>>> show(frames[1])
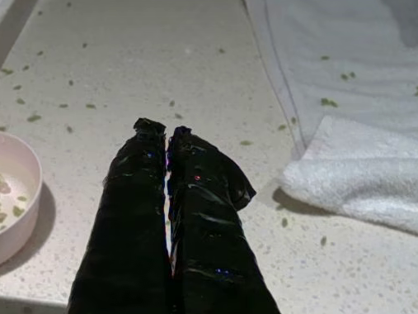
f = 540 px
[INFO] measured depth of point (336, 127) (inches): 17.7
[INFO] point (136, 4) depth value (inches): 25.7
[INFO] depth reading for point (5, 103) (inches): 19.7
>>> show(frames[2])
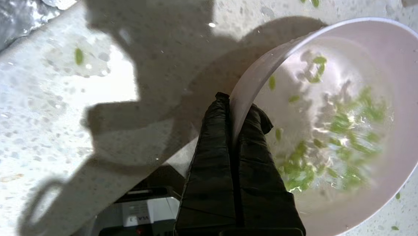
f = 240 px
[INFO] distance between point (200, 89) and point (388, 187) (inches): 5.6
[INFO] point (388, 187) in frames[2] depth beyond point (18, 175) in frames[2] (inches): 1.0
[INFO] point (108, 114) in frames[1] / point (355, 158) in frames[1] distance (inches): 8.5
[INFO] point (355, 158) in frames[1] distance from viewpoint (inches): 16.9
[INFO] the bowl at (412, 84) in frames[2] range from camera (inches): 5.9
